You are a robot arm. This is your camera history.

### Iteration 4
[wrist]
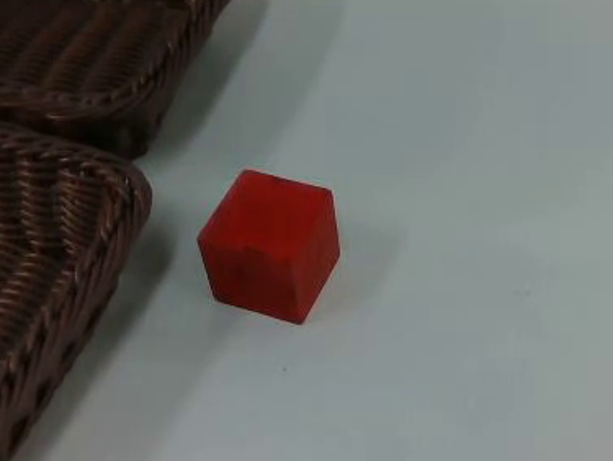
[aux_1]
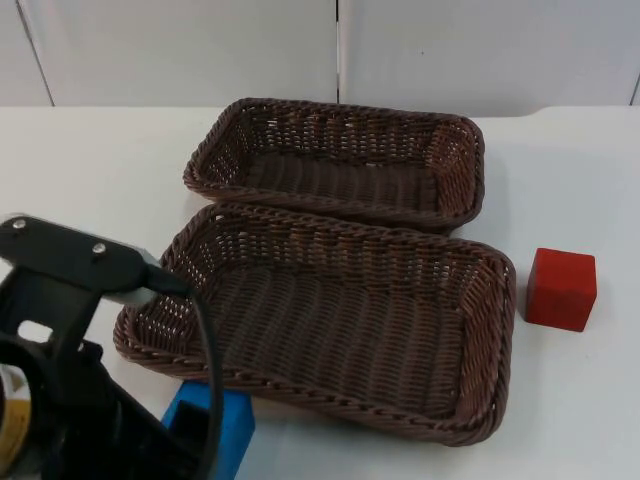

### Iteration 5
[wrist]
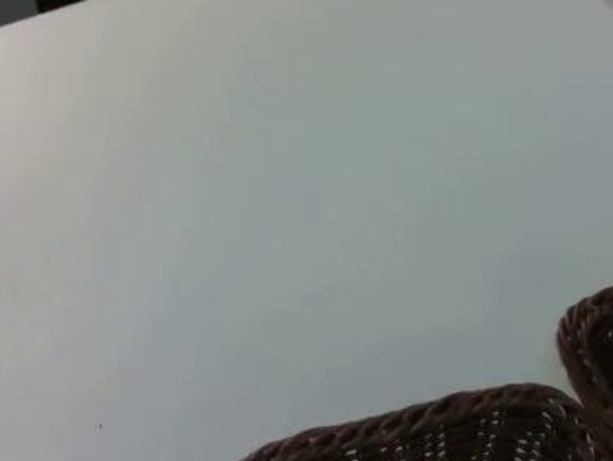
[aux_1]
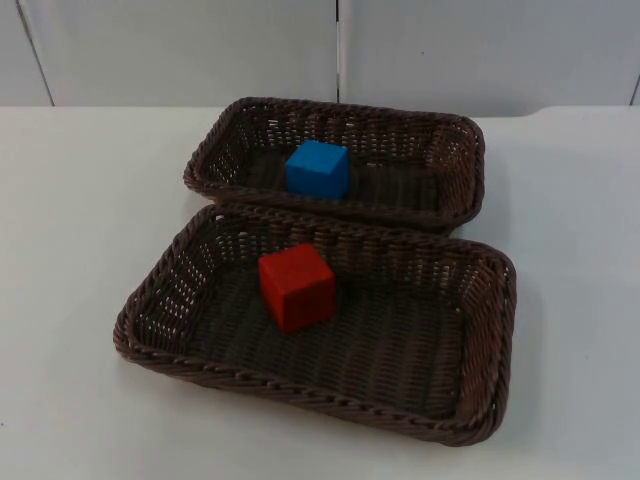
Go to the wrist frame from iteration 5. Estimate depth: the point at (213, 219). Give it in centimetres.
65.5
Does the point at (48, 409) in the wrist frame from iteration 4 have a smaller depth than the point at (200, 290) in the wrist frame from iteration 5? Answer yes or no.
Yes
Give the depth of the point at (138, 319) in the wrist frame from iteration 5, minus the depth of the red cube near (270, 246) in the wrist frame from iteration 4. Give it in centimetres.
14.5
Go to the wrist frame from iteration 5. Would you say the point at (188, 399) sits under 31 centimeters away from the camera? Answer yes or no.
No
